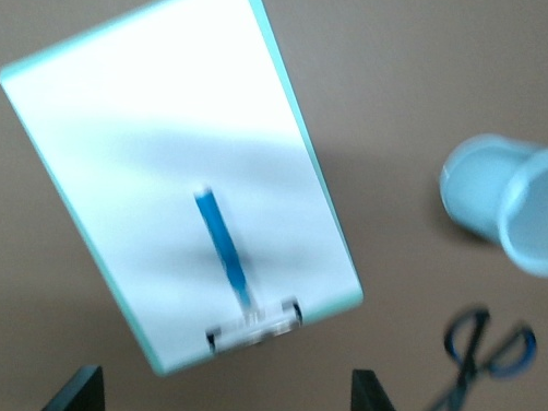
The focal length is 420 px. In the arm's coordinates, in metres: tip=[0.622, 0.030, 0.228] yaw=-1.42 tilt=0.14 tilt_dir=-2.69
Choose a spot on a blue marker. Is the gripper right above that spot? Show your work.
Blue marker: at (206, 202)
Spot straight below the gripper: (234, 228)
Error right in the image ~ -0.023 m
Error up in the image ~ 0.027 m
Image right, in the arm's axes = (cos(yaw), sin(yaw)) = (cos(-1.42), sin(-1.42)) = (0.150, -0.989)
Image up, in the arm's axes = (-sin(yaw), cos(yaw)) = (0.989, 0.150)
Move = error right * image right + error up * image up = -0.023 * (0.150, -0.989) + 0.027 * (0.989, 0.150) = (0.023, 0.027) m
Goal = tip + move = (0.622, 0.030) + (0.023, 0.027) = (0.645, 0.057) m
Distance to move = sqrt(0.023**2 + 0.027**2) = 0.035 m
Lined up (within 0.02 m)? 0.035 >= 0.02, so no
